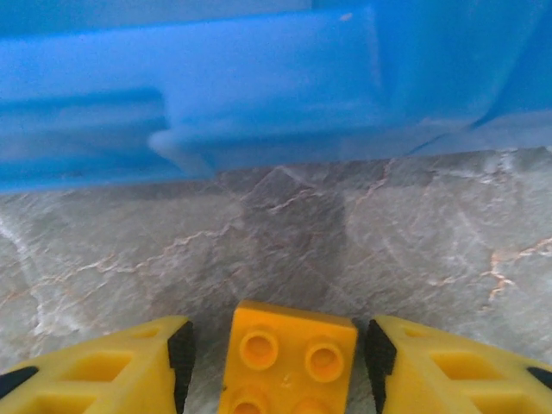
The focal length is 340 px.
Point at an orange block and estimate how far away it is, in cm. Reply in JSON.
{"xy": [290, 357], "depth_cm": 8.3}
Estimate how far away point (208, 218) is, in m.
0.10
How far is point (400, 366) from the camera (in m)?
0.07
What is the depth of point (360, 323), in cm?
9.4
